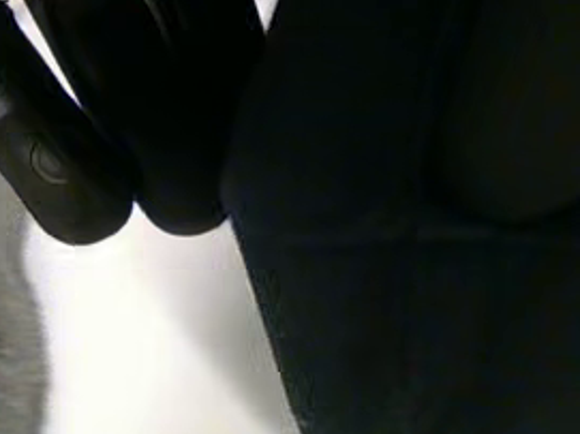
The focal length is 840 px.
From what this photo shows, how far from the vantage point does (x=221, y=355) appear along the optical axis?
8.64 inches

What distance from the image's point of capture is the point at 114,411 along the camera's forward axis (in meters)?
0.232

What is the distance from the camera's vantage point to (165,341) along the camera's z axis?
23.5cm

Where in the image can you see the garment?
[452,343]

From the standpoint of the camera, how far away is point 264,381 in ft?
0.677

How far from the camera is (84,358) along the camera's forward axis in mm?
250
